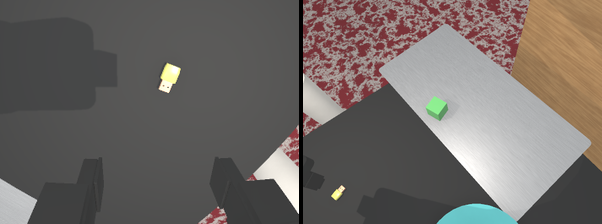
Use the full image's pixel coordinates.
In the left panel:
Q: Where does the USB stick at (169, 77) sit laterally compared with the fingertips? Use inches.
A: Right: 1 inch
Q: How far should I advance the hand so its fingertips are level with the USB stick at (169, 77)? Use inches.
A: 6 inches
